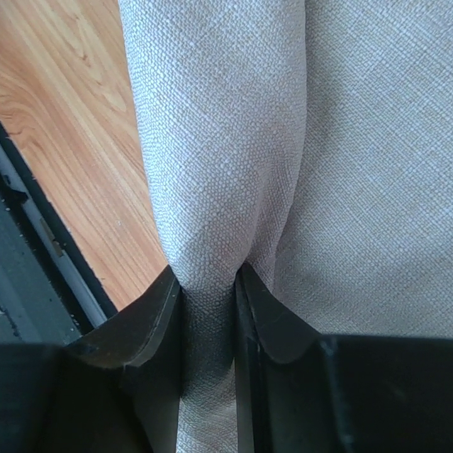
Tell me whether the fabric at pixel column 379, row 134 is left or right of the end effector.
Right
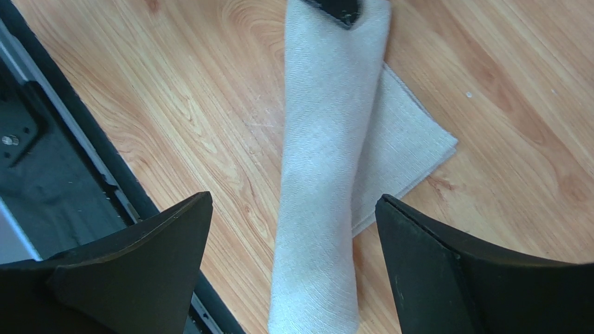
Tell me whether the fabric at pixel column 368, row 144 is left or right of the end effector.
Right
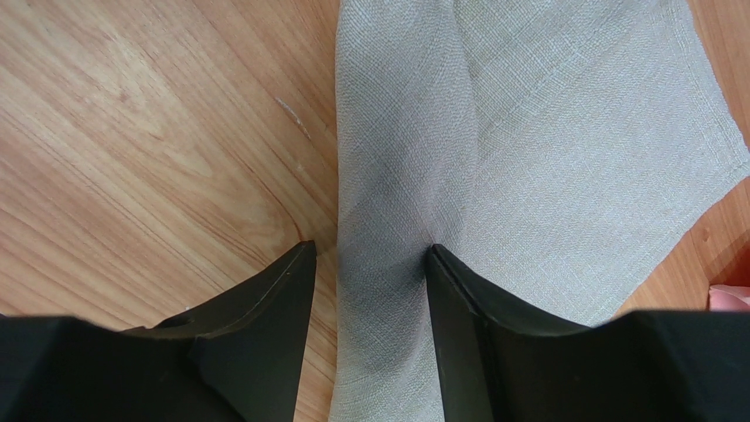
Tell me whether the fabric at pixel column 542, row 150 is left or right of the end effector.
Right
